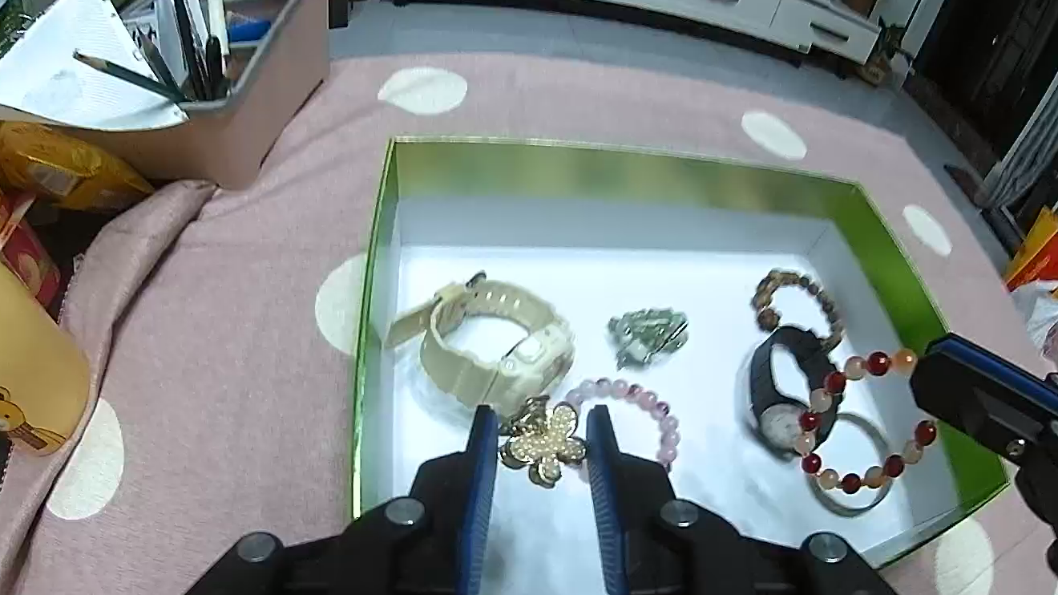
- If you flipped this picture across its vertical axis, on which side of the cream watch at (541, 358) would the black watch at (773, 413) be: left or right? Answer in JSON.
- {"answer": "left"}
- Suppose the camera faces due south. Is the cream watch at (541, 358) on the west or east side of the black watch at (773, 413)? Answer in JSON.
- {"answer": "east"}
